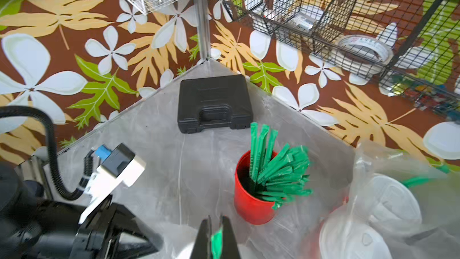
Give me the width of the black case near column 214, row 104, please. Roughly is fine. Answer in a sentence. The black case near column 214, row 104 is approximately 23 cm in width.
